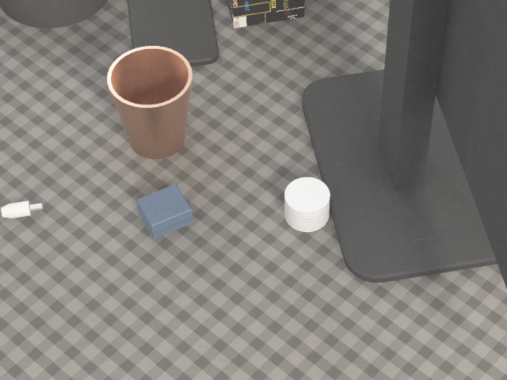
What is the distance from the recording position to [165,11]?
3.910ft

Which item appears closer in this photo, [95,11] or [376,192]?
[376,192]

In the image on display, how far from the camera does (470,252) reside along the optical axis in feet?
3.312

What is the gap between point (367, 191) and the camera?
105.0cm

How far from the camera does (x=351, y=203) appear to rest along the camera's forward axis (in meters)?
1.043

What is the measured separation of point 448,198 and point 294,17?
0.255 meters

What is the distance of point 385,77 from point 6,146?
0.334 meters

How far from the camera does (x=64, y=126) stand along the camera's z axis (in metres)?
1.116

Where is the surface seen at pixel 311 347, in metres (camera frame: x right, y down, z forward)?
(0.044, 0.120, 0.970)

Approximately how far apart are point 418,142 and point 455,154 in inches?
3.02

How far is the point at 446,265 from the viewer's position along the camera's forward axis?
1.003 meters

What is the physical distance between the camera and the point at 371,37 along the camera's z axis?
3.858 feet

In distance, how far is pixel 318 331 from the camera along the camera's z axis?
0.979 metres

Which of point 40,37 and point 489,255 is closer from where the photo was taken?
point 489,255

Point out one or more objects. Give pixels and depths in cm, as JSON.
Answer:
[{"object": "plug", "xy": [20, 209], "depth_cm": 104.5}, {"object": "block", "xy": [165, 211], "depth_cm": 103.0}]

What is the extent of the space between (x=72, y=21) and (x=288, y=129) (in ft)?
0.791

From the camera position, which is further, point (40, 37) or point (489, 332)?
point (40, 37)

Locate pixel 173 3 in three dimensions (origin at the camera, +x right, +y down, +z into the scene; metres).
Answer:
(-0.075, -0.175, 1.198)
